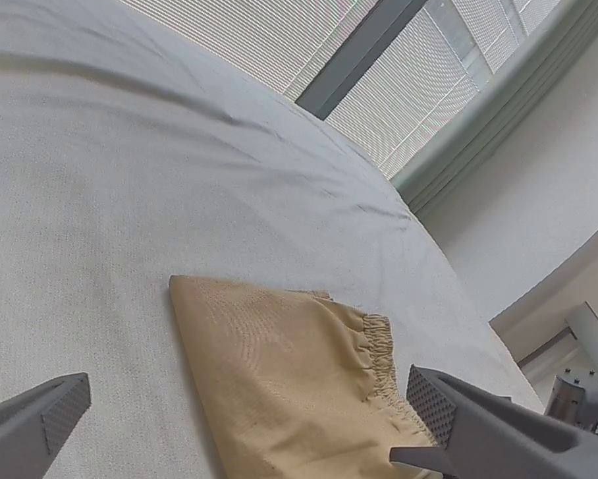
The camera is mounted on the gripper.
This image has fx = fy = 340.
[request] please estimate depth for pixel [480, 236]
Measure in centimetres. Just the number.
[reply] 193.9
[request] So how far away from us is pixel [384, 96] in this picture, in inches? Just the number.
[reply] 61.2
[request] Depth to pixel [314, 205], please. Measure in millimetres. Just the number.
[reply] 658
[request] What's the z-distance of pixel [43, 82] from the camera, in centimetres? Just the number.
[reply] 30.9
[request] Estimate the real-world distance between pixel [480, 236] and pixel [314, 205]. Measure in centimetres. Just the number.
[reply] 165.5
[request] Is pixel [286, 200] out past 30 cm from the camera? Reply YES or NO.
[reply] YES
